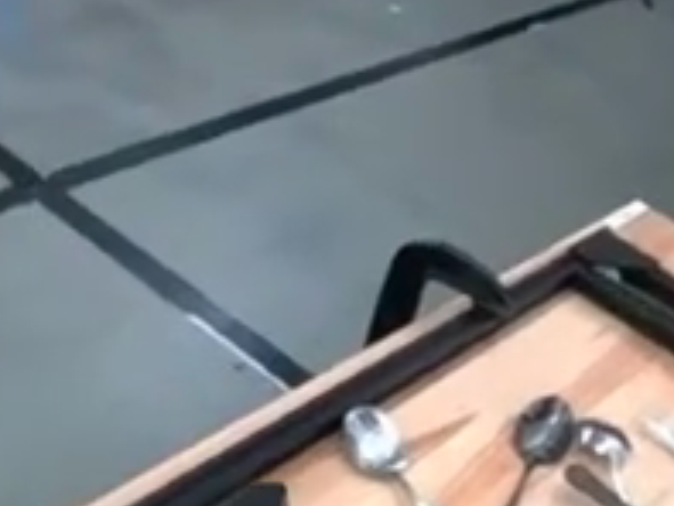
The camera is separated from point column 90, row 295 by 2.14m.
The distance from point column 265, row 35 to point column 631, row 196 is 1.15m.
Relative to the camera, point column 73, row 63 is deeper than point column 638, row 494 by 2.18m.
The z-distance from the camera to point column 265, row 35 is 3.28m.
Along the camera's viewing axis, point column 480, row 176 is 2.86m out.
